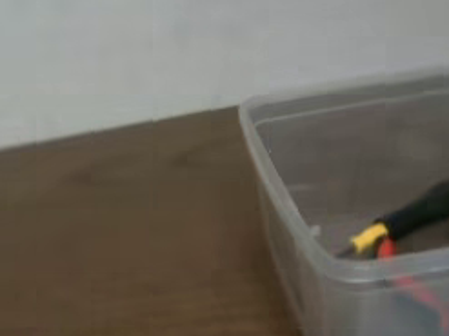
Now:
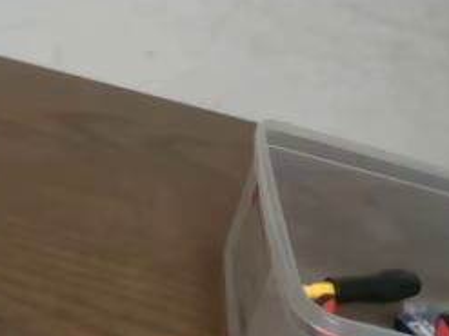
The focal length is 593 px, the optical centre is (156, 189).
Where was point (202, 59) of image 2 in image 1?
[180, 66]
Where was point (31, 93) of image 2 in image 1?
[40, 168]
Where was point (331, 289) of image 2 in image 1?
[383, 230]
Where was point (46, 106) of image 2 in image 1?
[57, 174]
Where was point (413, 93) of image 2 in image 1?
[394, 4]
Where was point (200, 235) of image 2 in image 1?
[240, 231]
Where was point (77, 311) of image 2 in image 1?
out of view
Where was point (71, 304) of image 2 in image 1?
out of view
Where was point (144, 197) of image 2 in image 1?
[174, 218]
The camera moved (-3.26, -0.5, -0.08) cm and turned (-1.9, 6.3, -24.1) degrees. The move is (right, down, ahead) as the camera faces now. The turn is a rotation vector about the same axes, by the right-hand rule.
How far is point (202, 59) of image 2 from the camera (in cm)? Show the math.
Match in image 1: (180, 66)
Lens distortion: small
Corrected for the turn = (180, 66) rotated by (1.9, -6.3, 24.1) degrees = (169, 53)
Shift in x = 169 - 202 = -33 px
Pixels from centre = 169 - 156 = 13 px
Depth = (focal length × move right - pixels from centre × move ahead) / shift = (593 × (-3.26) - 13 × (-0.08)) / (-33) = (-1933.18 - (-1.04)) / (-33) = -1932.14 / (-33) = 58.5 cm
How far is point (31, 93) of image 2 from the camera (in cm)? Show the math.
Match in image 1: (40, 168)
Lens distortion: small
Corrected for the turn = (40, 168) rotated by (1.9, -6.3, 24.1) degrees = (-4, 87)
Shift in x = -4 - 31 = -35 px
Pixels from centre = -4 - 156 = -160 px
Depth = (focal length × move right - pixels from centre × move ahead) / shift = (593 × (-3.26) - (-160) × (-0.08)) / (-35) = (-1933.18 - 12.8) / (-35) = -1945.98 / (-35) = 55.6 cm
